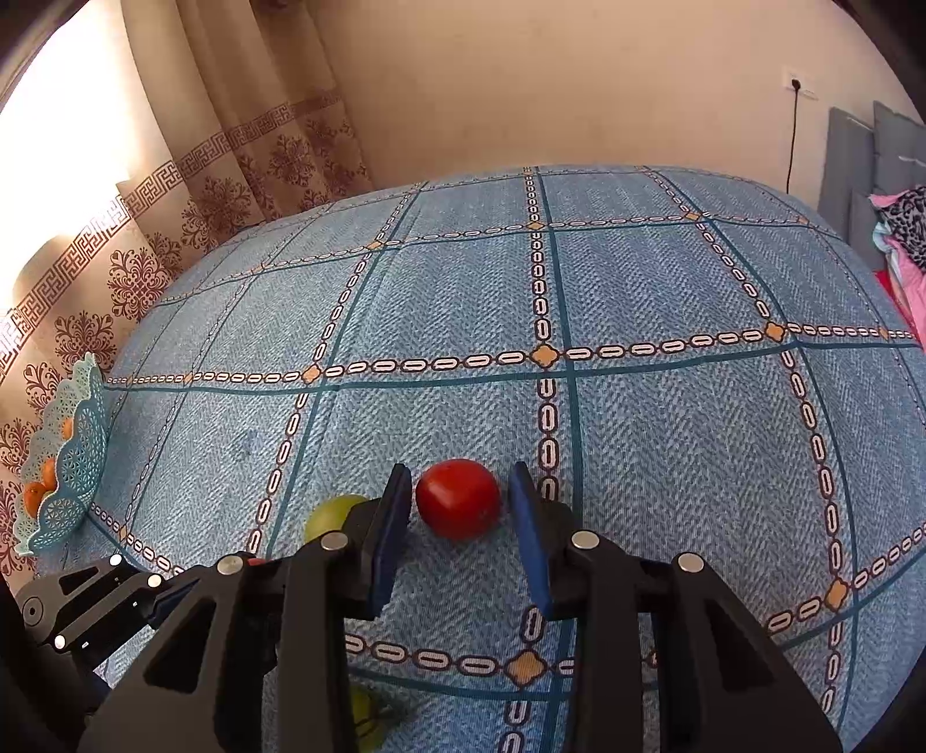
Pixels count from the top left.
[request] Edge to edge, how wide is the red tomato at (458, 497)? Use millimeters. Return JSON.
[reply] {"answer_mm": 27}
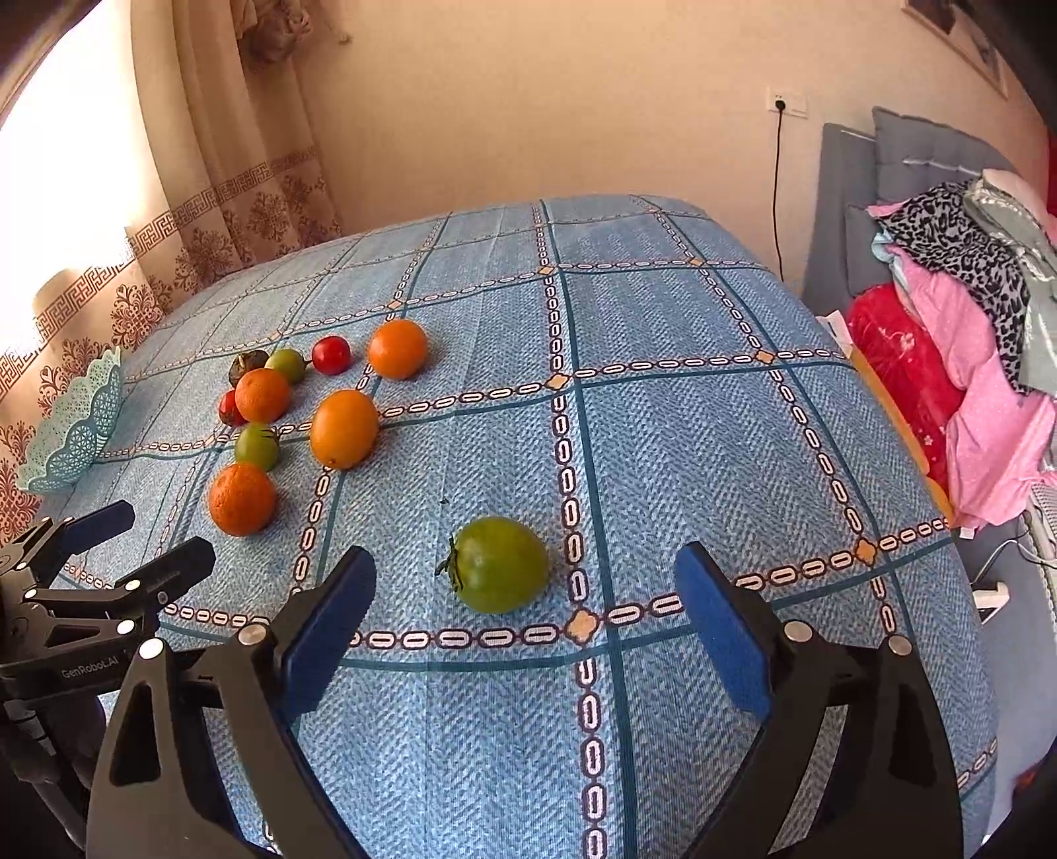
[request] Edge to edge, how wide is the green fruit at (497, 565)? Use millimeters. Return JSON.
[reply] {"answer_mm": 33}
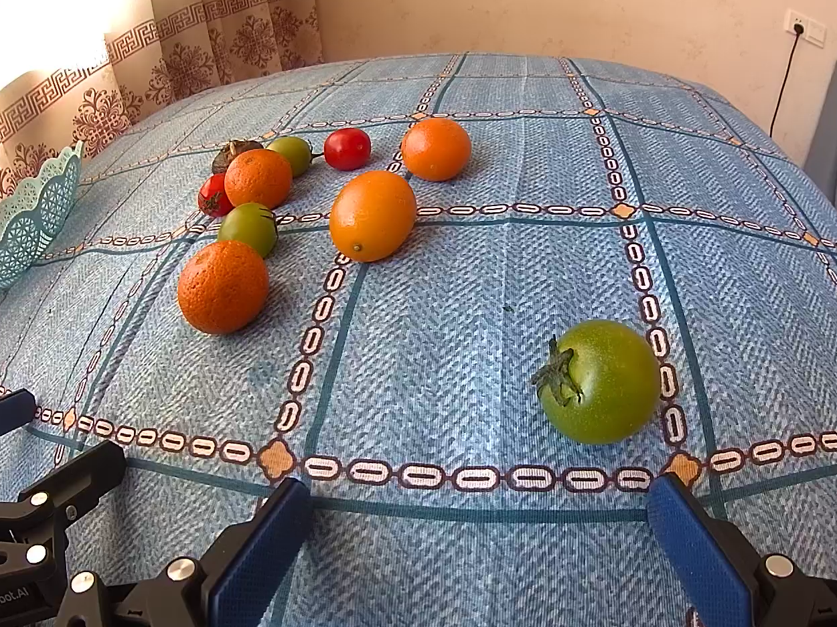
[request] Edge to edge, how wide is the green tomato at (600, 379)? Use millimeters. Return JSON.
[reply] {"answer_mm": 33}
